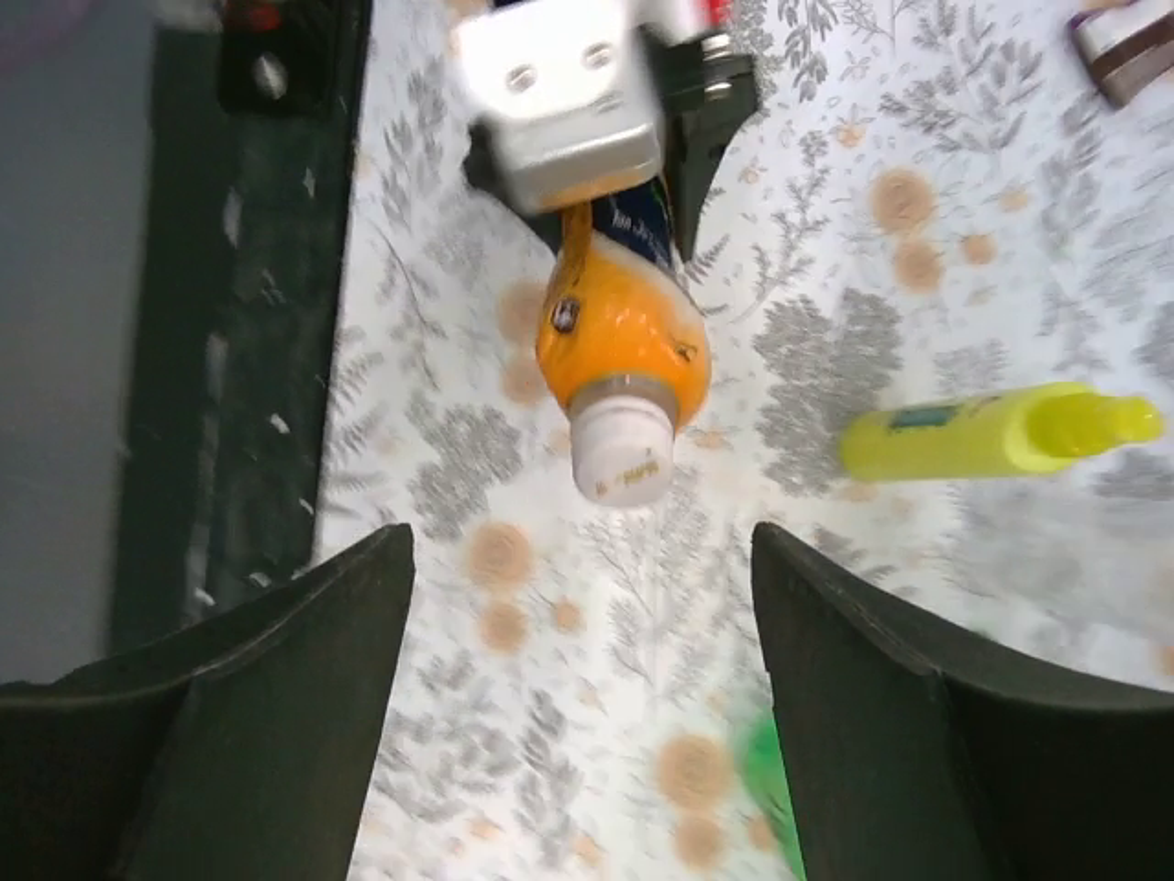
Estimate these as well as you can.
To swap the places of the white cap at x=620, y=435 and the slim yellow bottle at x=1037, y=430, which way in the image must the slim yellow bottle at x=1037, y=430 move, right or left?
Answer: left
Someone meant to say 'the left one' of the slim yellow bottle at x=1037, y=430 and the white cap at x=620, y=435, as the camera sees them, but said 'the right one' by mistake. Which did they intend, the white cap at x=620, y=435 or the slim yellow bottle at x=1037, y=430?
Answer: the white cap
